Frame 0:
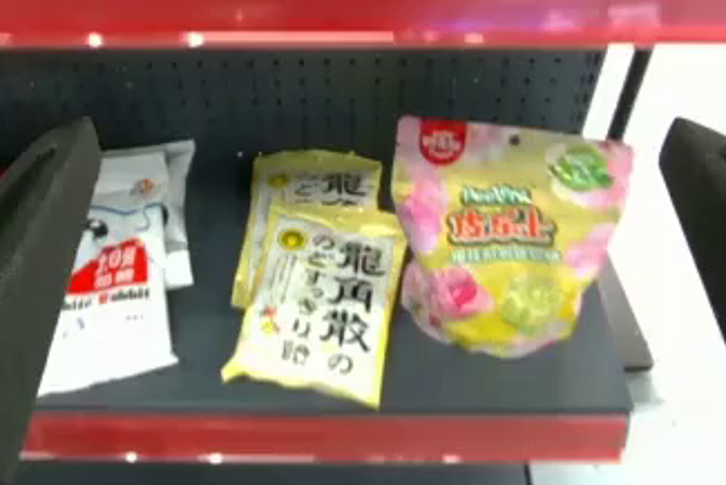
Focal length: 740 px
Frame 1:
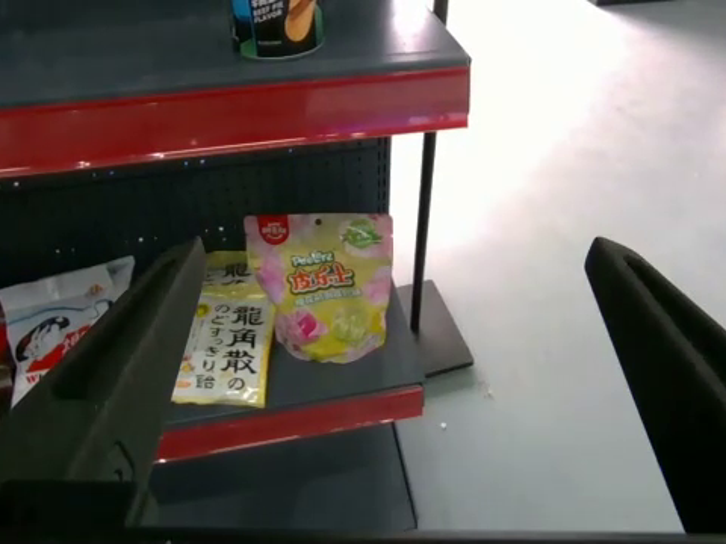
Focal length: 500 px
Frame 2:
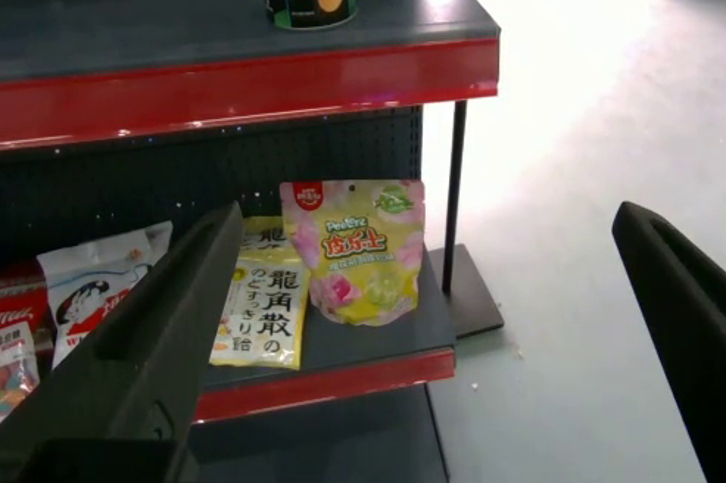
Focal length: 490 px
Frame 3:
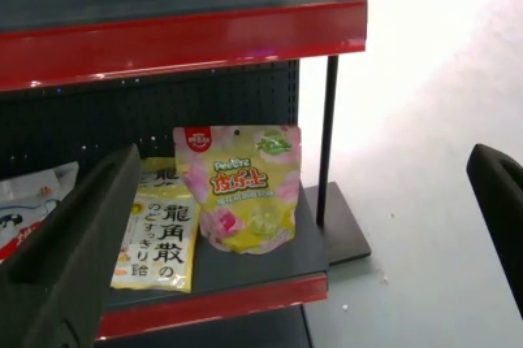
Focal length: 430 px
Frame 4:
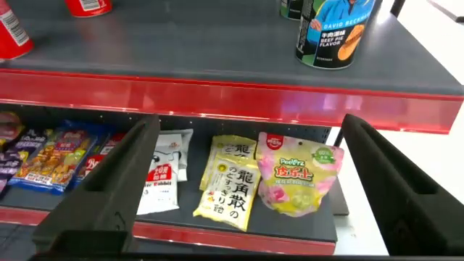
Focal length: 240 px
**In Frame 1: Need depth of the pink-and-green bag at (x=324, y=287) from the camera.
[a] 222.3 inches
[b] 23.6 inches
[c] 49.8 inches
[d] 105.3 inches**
[b] 23.6 inches

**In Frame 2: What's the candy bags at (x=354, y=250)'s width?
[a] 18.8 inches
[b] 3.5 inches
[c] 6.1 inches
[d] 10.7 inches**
[c] 6.1 inches

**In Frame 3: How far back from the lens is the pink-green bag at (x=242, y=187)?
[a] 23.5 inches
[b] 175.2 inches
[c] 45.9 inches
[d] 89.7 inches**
[a] 23.5 inches

